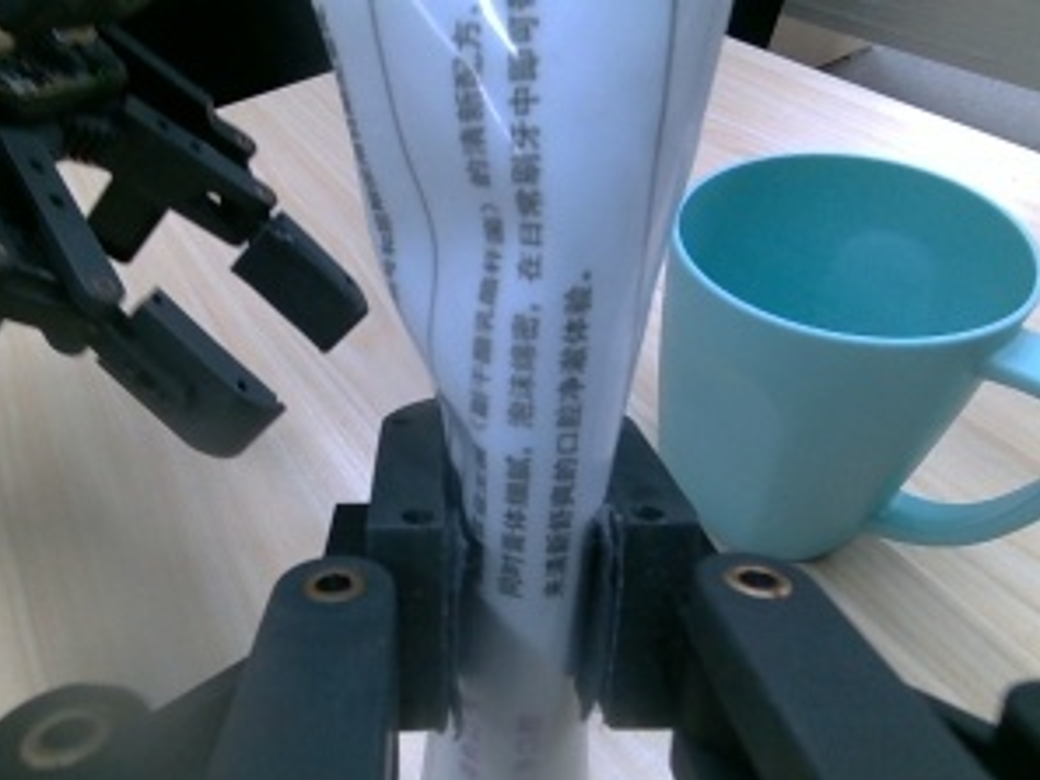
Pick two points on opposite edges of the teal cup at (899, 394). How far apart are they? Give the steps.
True size ≈ 10.9 cm
Edge pixels: (899, 166), (899, 540)
Apparent size = 540 - 166 = 374 px
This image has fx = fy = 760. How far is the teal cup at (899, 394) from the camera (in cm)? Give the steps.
Depth = focal length * true size / apparent size = 760 * 10.9 / 374 = 22.1 cm
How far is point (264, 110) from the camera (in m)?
0.524
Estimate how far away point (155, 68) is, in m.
0.216
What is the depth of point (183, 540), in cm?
27.4
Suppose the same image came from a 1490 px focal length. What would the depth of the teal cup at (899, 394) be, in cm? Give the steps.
Depth = focal length * true size / apparent size = 1490 * 10.9 / 374 = 43.4 cm
